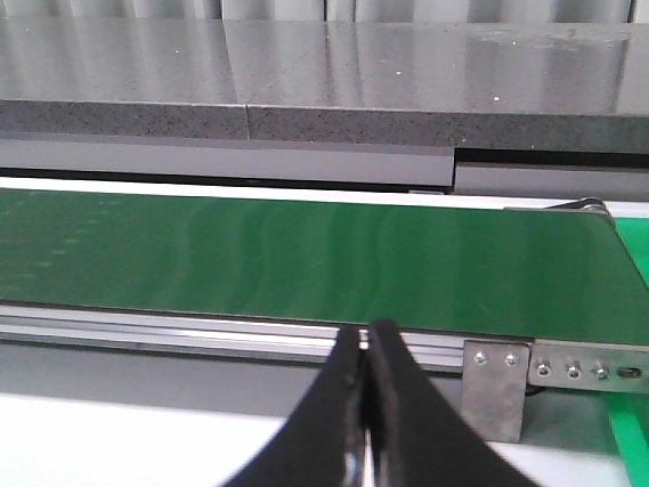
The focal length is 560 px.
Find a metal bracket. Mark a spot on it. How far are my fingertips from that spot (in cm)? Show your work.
Where the fingertips would meet: at (375, 366), depth: about 11.7 cm
Metal bracket: at (495, 365), depth: about 29.9 cm
Forward = object depth - fingertip depth = 29.9 - 11.7 = 18.2 cm
Right of the fingertips: about 6.8 cm
Down from the fingertips: about 4.9 cm
Distance = sqrt(forward^2 + right^2 + down^2) = sqrt(18.2^2 + 6.8^2 + 4.9^2) = 20.0 cm
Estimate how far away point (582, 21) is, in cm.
114.0
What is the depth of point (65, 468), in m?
0.311
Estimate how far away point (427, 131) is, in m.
0.583
